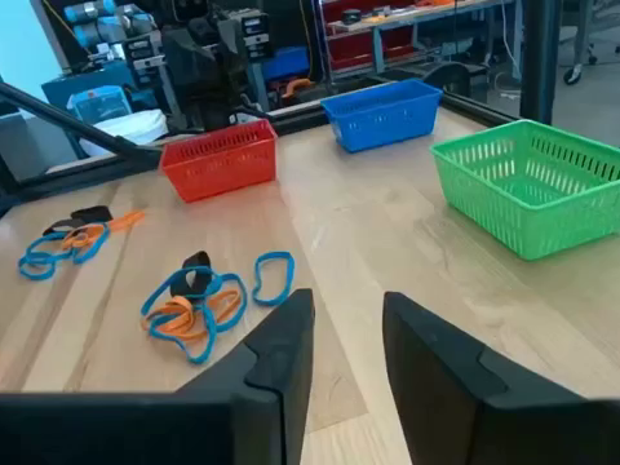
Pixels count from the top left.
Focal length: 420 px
* **breadth of the red basket at x=220, y=162:** 138 mm.
* **greater camera distance (the blue basket at x=382, y=115, the green basket at x=547, y=186):** The blue basket.
* **range to the red basket at x=220, y=162:** 527 mm.
